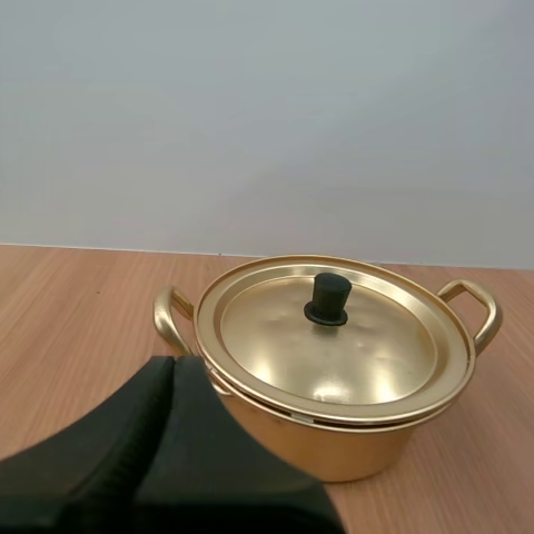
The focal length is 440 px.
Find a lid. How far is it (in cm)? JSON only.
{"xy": [365, 349], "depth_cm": 24.9}
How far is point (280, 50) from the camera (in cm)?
39.9
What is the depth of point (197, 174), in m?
0.460
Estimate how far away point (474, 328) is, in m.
0.387
